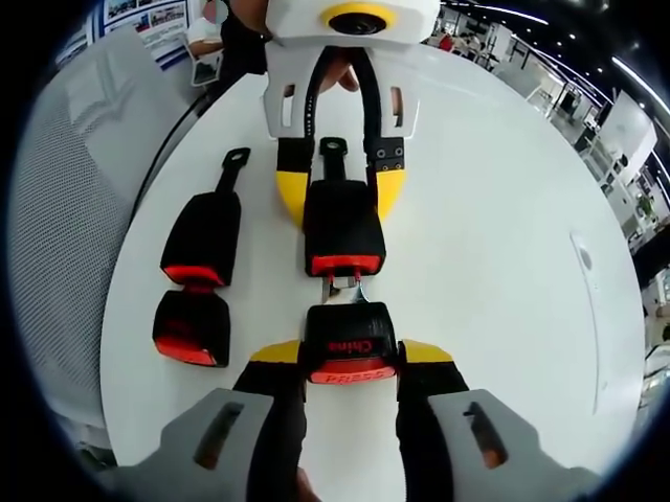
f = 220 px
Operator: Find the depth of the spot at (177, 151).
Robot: ~0.212 m.
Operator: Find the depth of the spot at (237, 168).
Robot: ~0.186 m.
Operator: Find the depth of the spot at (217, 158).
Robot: ~0.203 m.
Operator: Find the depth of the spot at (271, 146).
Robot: ~0.212 m.
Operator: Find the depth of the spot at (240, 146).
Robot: ~0.212 m.
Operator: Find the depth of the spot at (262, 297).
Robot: ~0.140 m.
